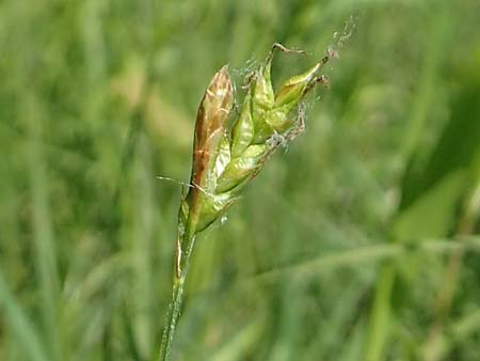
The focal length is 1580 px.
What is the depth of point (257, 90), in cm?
13.3
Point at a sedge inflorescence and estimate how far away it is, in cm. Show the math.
Location: (239, 140)
Edges: (177, 275), (297, 50)
Apparent size = √((297 - 177)² + (275 - 50)²) = 255 px
Actual size ≈ 2.1 cm
Distance = focal length × actual size / apparent size = 1580 × 2.1 / 255 = 13.0 cm
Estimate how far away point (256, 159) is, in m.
0.13
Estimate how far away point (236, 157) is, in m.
0.13
